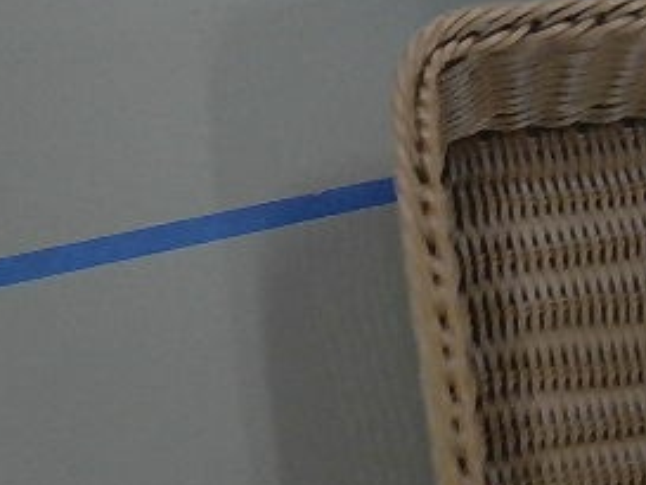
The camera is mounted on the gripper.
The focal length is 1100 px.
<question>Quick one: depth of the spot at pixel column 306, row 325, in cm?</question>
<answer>about 41.6cm</answer>
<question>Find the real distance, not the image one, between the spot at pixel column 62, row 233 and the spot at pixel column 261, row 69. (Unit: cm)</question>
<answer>about 9.8cm</answer>
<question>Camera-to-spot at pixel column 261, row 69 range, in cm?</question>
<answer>about 42.3cm</answer>
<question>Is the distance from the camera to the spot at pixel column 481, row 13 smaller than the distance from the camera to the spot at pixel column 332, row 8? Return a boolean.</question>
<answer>true</answer>
